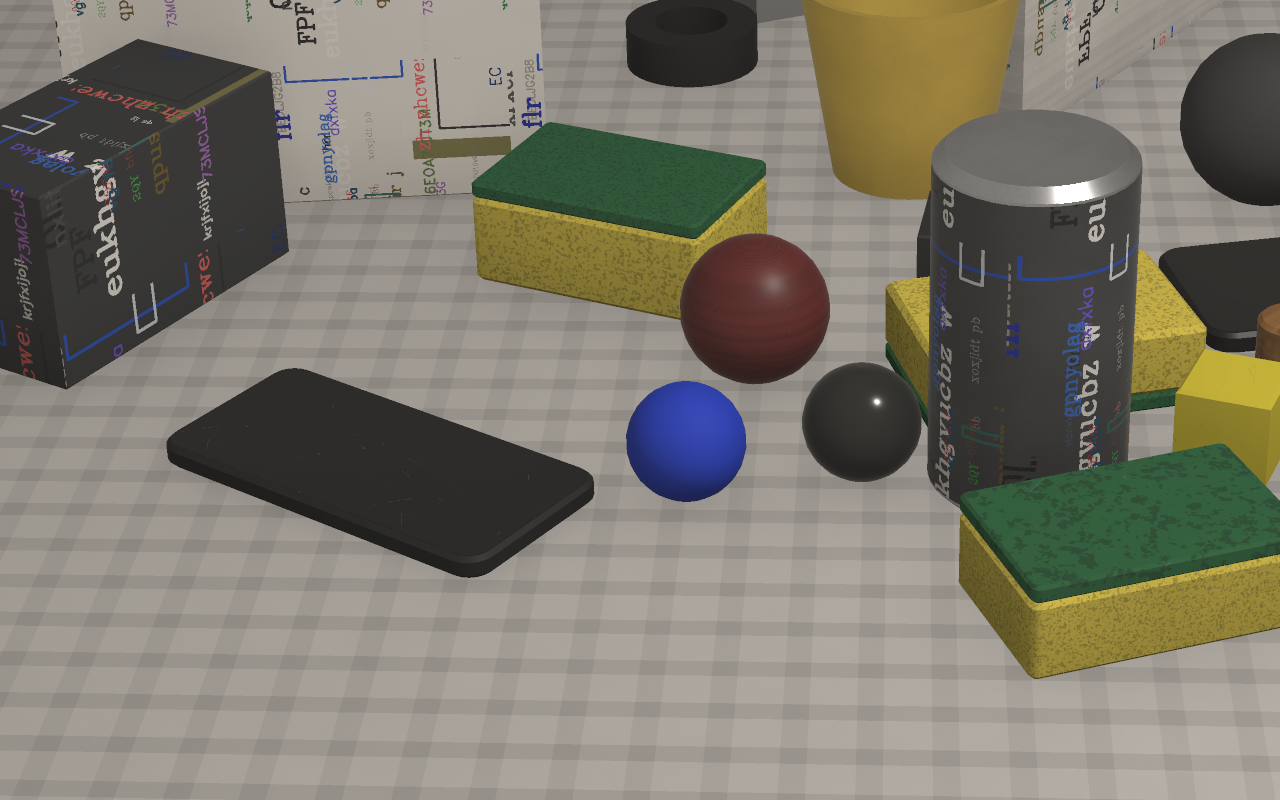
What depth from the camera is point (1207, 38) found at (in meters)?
1.353

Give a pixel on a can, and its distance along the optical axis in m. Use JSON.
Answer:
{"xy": [1030, 298], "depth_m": 0.961}

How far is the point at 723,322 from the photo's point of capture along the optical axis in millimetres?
1065

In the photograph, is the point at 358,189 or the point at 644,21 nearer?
the point at 358,189

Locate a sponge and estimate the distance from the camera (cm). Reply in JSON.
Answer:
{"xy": [1123, 559], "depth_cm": 92.4}

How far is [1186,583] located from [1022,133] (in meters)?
0.155

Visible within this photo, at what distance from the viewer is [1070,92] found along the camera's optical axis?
50.77 inches

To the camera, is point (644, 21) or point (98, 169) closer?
point (98, 169)

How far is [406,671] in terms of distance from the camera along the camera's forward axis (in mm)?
945

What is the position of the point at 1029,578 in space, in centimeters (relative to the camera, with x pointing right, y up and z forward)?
(11.5, -5.3, 91.6)

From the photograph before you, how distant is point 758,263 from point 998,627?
18.1 centimetres

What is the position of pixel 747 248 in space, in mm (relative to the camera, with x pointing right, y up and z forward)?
(37, 53, 1072)

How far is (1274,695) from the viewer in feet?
3.014

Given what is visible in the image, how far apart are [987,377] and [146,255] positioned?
329mm

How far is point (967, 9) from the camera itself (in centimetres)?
124.4

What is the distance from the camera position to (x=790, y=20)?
1.387m

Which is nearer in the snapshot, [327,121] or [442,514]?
[442,514]

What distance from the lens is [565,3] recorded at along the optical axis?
141.4 cm

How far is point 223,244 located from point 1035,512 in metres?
0.363
